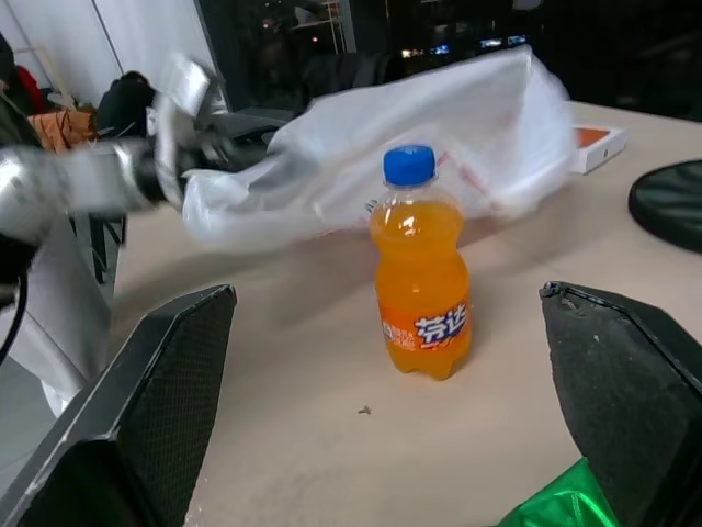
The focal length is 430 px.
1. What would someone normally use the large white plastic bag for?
Carrying items
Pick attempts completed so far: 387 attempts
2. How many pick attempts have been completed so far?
387 attempts have been completed so far.
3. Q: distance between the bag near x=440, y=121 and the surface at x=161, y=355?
0.320m or so.
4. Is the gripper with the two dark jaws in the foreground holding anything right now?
No, its jaws are open and it isn't holding anything.
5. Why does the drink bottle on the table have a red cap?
The cap on the bottle is actually blue, not red.
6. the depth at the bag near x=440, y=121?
Looks like 0.341m.
